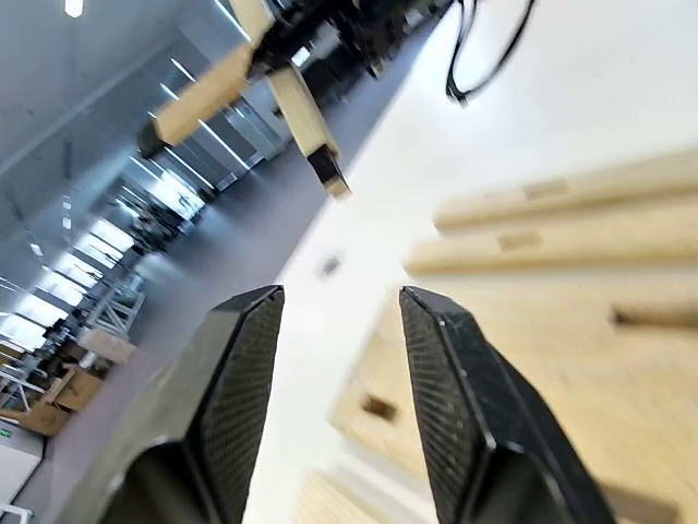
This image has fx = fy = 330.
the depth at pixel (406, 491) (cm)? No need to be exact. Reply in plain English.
The estimated depth of pixel (406, 491) from the camera is 22 cm.
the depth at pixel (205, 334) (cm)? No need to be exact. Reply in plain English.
The estimated depth of pixel (205, 334) from the camera is 7 cm.
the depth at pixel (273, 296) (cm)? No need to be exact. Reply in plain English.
The estimated depth of pixel (273, 296) from the camera is 9 cm.
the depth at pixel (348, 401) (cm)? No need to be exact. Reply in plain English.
The estimated depth of pixel (348, 401) from the camera is 26 cm.
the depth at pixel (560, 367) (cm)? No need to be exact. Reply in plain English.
The estimated depth of pixel (560, 367) from the camera is 17 cm.
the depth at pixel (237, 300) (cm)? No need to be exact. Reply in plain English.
The estimated depth of pixel (237, 300) from the camera is 8 cm.
